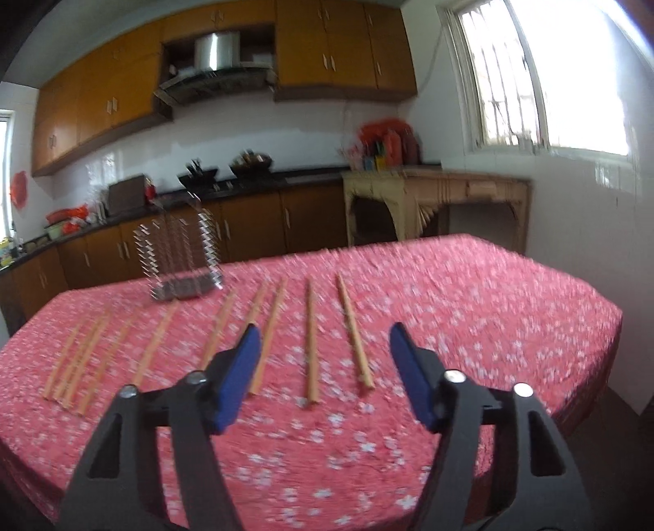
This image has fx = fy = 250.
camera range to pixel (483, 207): 1.3 m
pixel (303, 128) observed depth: 1.8 m
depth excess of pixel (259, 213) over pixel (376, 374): 1.2 m
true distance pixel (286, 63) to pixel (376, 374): 1.9 m
